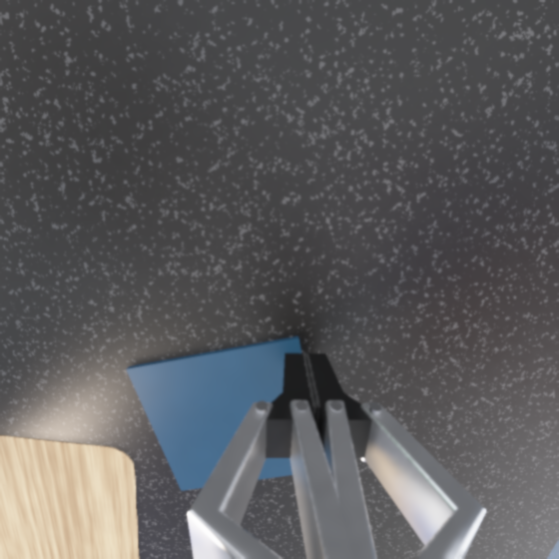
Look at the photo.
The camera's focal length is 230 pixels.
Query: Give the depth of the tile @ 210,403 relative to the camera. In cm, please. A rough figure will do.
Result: 15 centimeters
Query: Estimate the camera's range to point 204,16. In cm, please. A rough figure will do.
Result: 9 centimeters
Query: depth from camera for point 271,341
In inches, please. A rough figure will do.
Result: 5 inches
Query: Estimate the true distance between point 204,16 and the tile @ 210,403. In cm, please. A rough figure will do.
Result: 19 centimeters
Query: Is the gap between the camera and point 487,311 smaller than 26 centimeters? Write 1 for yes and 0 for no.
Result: 1
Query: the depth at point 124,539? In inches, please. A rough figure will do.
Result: 7 inches
